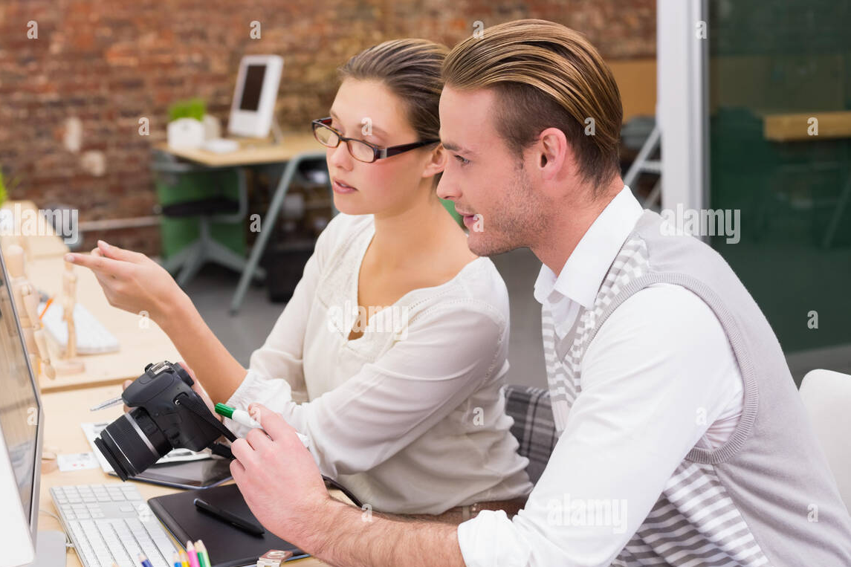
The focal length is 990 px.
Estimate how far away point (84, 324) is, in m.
2.205
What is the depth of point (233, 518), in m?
1.310
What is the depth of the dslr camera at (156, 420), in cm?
129.3
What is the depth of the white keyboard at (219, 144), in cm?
568.0
